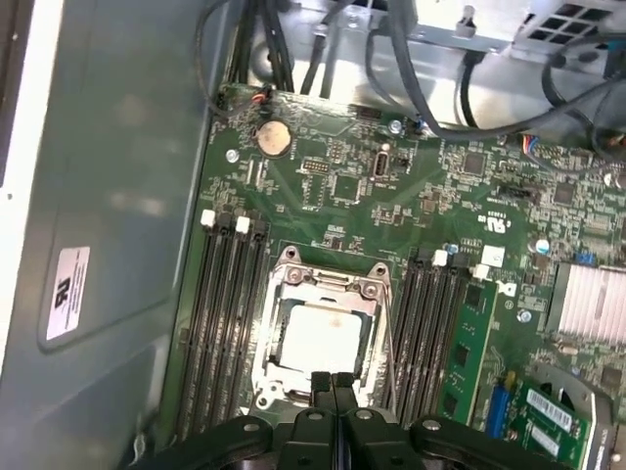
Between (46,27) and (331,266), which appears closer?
(46,27)

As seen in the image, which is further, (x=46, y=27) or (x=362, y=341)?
(x=362, y=341)

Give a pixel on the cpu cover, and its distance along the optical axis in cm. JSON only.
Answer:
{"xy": [329, 285], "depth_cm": 23.2}

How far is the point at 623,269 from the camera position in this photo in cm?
22.9

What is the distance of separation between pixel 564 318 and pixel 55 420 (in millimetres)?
258

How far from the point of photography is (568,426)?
177mm

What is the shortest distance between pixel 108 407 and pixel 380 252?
0.165 m

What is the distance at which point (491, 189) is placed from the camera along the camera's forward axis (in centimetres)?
23.6

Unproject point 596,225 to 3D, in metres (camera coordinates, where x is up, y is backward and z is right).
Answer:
(0.008, -0.235, 0.175)

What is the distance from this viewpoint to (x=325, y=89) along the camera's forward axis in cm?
25.0

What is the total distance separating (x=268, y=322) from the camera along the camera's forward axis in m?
0.237

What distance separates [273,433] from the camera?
10.8 cm

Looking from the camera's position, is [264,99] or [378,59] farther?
[378,59]

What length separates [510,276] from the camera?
23.7 cm

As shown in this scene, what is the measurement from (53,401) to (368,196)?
0.182 meters

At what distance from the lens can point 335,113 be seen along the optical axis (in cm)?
23.6

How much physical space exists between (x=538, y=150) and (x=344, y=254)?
0.440 ft

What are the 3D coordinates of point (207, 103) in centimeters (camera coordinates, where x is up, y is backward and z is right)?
(7.3, -20.9, -5.5)
